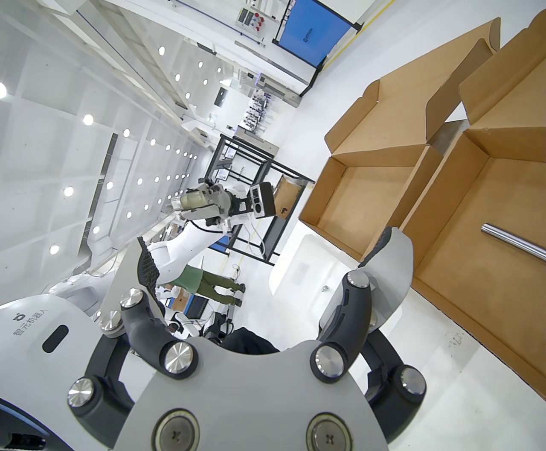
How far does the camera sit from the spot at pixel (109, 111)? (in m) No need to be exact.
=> 3.7 meters
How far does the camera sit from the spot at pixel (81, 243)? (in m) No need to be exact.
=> 4.2 meters
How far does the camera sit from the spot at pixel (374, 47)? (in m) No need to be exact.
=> 2.1 meters
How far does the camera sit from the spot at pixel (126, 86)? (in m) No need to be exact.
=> 3.9 meters
